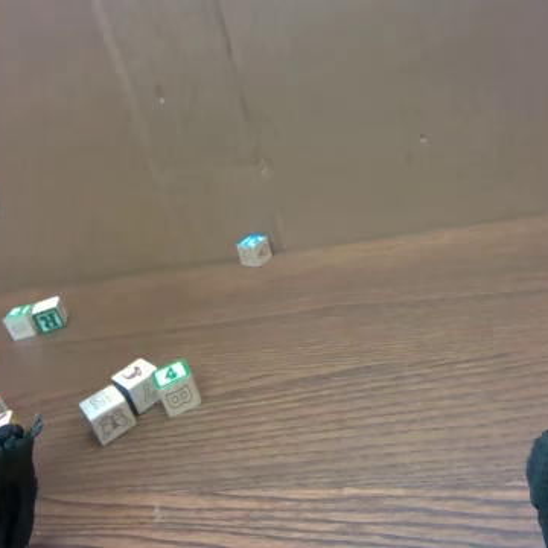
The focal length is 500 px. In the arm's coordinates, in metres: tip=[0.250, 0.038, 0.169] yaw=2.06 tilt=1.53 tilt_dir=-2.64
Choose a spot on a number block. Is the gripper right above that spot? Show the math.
Number block: at (174, 381)
Where the gripper would land: below the picture
Gap right in the picture ≈ -0.137 m
Gap up in the picture ≈ 0.243 m
Picture right, in the arm's axes = (cos(yaw), sin(yaw)) = (cos(2.06), sin(2.06)) = (-0.470, 0.883)
Picture up, in the arm's axes = (-sin(yaw), cos(yaw)) = (-0.883, -0.470)
Move = gap right × picture right + gap up × picture up = -0.137 × (-0.470, 0.883) + 0.243 × (-0.883, -0.470) = (-0.150, -0.235) m
Target = tip + move = (0.250, 0.038) + (-0.150, -0.235) = (0.100, -0.197) m
Length of the move = √((-0.150)² + (-0.235)²) = 0.279 m
Lined up (within 0.02 m)? 0.279 ≥ 0.02, so no
